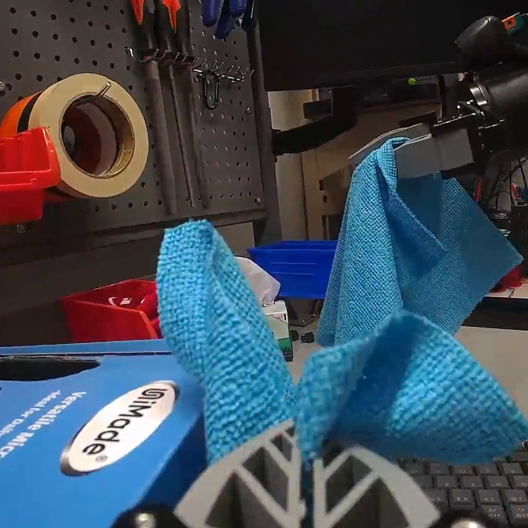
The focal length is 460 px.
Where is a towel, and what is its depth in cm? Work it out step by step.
Position in the image: (417, 249)
Edges: (342, 219), (459, 326)
Size in the image = √((459 − 342)² + (326 − 219)²) = 159 px
Actual size ≈ 13.1 cm
Distance = focal length × actual size / size in the image = 460 × 13.1 / 159 = 37.9 cm
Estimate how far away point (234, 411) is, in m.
0.133
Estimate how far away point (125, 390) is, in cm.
16.2
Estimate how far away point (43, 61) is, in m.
0.472
